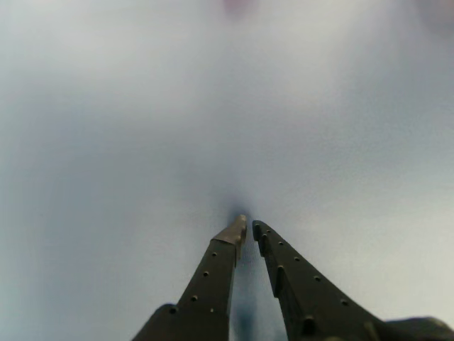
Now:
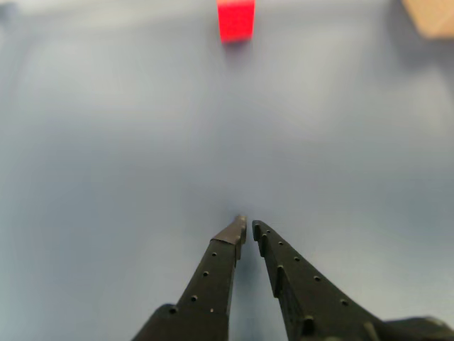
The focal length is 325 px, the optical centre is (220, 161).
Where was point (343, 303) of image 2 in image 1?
on the gripper
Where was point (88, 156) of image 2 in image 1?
[30, 240]
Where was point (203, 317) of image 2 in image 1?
on the gripper
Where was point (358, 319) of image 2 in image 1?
on the gripper
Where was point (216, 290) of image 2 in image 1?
on the gripper
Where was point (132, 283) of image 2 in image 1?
out of view
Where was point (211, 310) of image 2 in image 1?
on the gripper
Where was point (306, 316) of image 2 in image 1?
on the gripper
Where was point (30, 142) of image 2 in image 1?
out of view
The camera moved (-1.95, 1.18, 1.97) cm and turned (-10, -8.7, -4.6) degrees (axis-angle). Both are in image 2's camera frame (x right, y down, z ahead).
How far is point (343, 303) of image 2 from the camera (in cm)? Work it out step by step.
Same point in image 1: it moves with the camera, so can't triangulate
Estimated depth ≈ 7.5 cm
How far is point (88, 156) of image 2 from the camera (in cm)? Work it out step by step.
Same point in image 1: (30, 240)
Lens distortion: too large to triangulate
Estimated depth ≈ 17.0 cm
